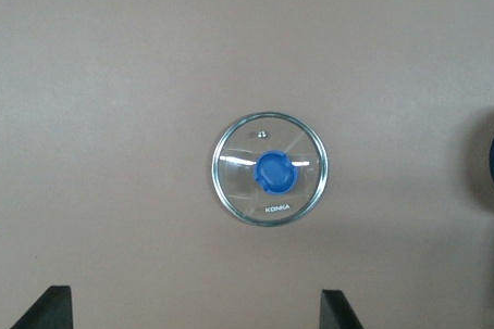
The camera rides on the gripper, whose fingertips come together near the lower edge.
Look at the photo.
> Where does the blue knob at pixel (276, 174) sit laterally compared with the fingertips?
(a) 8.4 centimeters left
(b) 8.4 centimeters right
b
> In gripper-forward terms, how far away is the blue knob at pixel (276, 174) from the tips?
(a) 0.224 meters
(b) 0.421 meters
b
